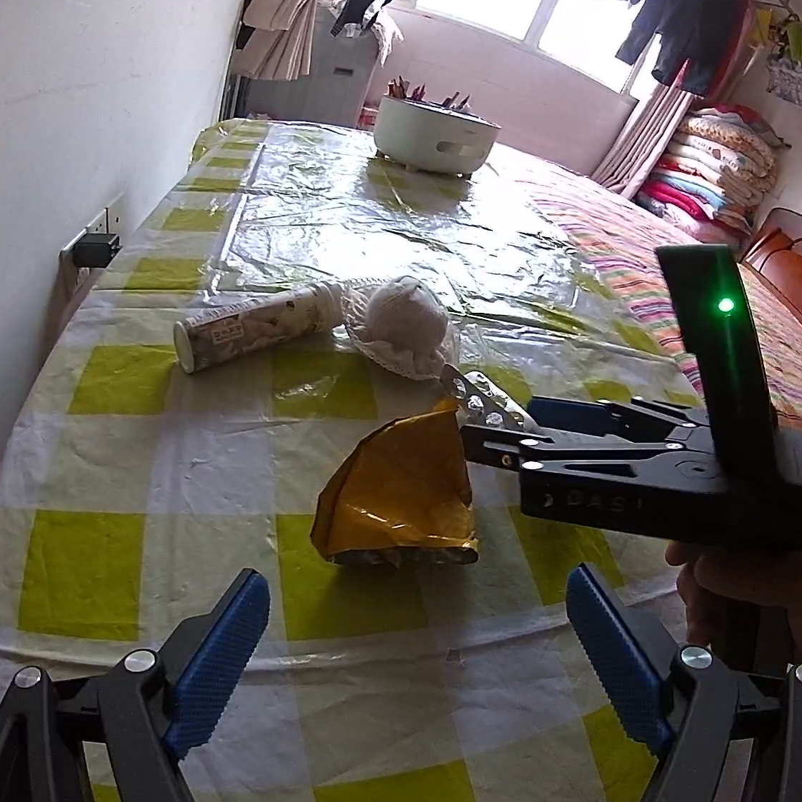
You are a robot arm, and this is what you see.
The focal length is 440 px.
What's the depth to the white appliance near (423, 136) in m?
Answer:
approx. 0.560 m
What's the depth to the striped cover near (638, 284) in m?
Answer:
approx. 0.576 m
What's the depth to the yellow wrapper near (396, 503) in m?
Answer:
approx. 0.164 m
